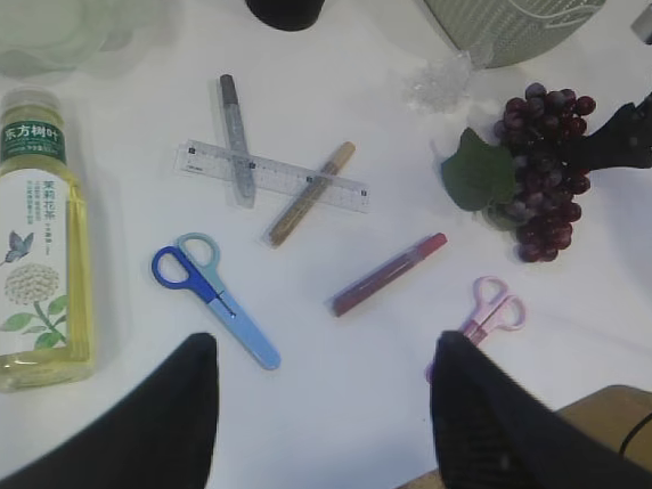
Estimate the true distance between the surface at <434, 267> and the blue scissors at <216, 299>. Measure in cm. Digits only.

19.6

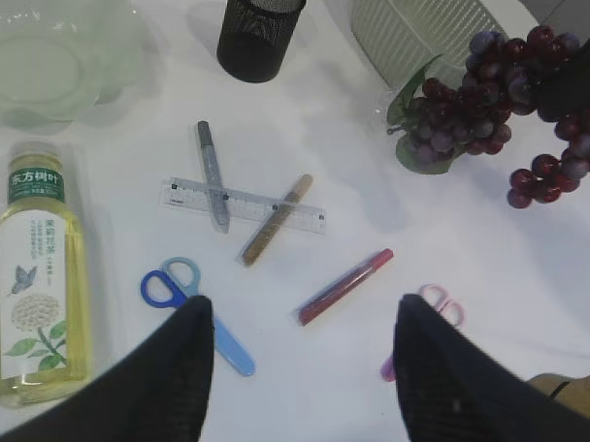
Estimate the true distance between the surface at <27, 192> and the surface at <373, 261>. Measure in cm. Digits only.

31.7

